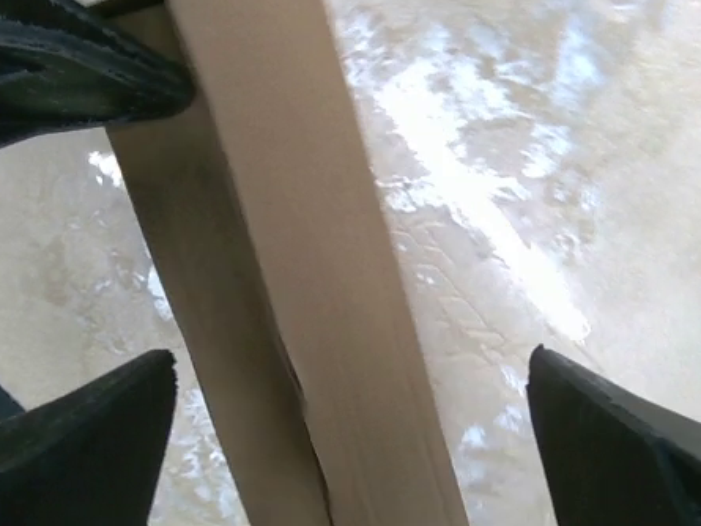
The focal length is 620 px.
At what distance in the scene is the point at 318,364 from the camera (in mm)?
141

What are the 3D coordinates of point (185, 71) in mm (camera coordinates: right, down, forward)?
(-34, -39, 129)

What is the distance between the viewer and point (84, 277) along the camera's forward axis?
0.749 feet

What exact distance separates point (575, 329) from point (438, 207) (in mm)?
72

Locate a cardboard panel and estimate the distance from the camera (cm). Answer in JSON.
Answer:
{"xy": [312, 295], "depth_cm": 13.9}

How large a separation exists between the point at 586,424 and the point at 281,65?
0.304ft

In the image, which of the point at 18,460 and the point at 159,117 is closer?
the point at 18,460

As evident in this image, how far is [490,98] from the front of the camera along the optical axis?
0.224 m

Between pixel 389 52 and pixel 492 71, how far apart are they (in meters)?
0.037

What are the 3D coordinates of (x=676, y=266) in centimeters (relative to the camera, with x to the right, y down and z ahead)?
(12.5, 0.2, 23.5)

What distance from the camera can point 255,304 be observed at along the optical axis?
0.459 feet

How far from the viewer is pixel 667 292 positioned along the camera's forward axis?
0.774 ft

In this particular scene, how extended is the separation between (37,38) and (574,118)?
18.8cm

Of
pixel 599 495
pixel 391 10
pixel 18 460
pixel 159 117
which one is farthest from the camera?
pixel 391 10

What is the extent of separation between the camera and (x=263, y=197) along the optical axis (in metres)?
0.135

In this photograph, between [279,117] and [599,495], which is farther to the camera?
[279,117]

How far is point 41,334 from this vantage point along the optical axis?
23.1cm

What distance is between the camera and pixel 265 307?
0.140 metres
